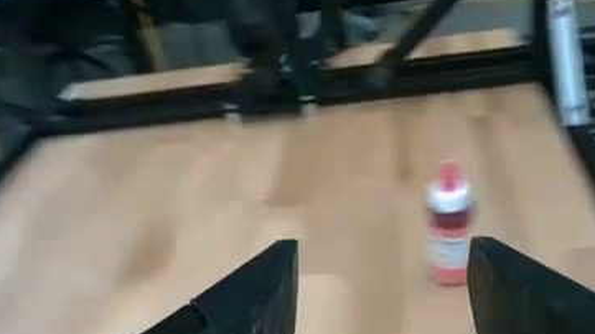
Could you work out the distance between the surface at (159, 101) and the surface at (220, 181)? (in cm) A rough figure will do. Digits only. 25
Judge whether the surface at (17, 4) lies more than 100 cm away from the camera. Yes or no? Yes
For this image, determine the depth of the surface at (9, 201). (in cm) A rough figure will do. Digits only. 71
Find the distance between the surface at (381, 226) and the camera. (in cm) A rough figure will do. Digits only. 52
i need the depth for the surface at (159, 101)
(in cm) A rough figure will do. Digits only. 83
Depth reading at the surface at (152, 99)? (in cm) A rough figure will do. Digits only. 84
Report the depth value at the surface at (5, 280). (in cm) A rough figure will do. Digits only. 58
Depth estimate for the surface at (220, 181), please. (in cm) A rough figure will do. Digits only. 65
